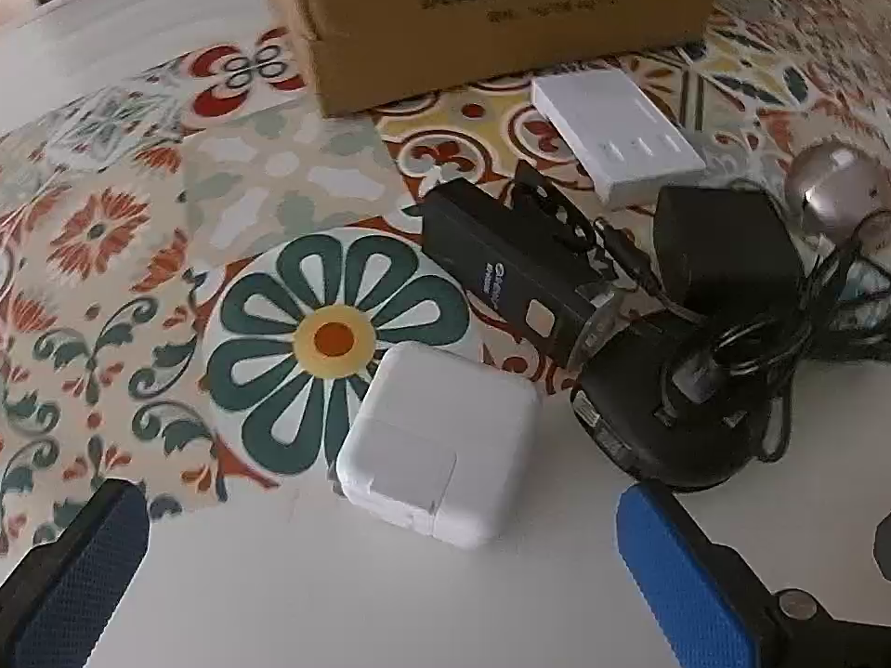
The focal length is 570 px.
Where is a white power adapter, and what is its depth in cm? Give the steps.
Location: (432, 455)
Edges: (357, 415), (520, 473)
Size in the image = sqrt((520 - 357)^2 + (473 - 415)^2) = 173 px
Real size: about 4.2 cm
Depth = focal length * real size / size in the image = 570 * 4.2 / 173 = 13.8 cm
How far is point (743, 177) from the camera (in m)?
0.211
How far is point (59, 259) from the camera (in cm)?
23.2
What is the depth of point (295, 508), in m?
0.159
